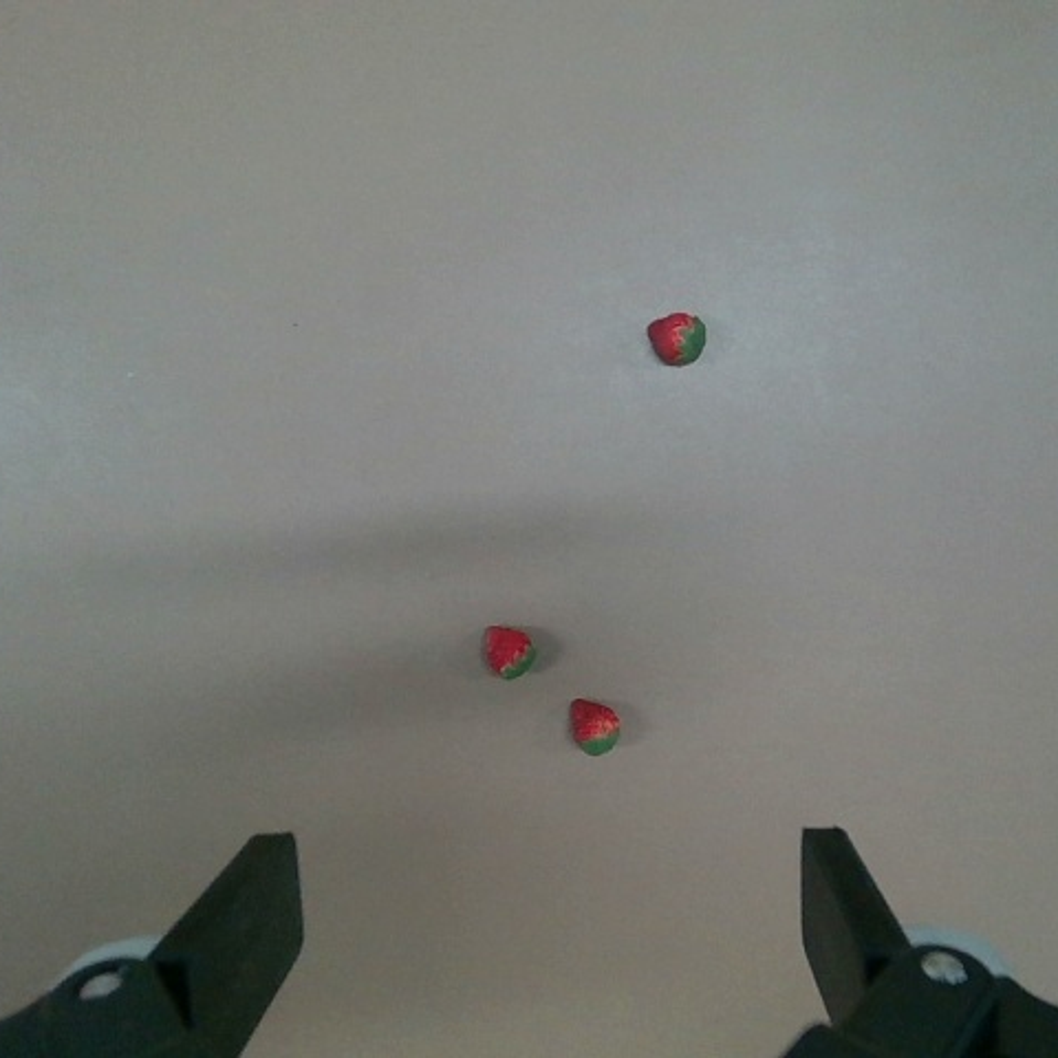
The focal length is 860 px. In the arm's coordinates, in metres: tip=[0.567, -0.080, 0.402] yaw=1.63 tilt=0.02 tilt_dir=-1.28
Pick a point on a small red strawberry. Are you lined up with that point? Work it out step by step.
Small red strawberry: pixel (677, 336)
Where the gripper would land: (594, 548)
Gap right in the picture ≈ 0.054 m
Gap up in the picture ≈ 0.136 m
Picture right, in the arm's axes = (cos(yaw), sin(yaw)) = (cos(1.63), sin(1.63)) = (-0.059, 0.998)
Picture up, in the arm's axes = (-sin(yaw), cos(yaw)) = (-0.998, -0.059)
Move = gap right × picture right + gap up × picture up = 0.054 × (-0.059, 0.998) + 0.136 × (-0.998, -0.059) = (-0.139, 0.046) m
New position = tip + move = (0.567, -0.080) + (-0.139, 0.046) = (0.428, -0.034) m
Length of the move = √((-0.139)² + 0.046²) = 0.146 m
Lined up (within 0.02 m)? 0.146 ≥ 0.02, so no
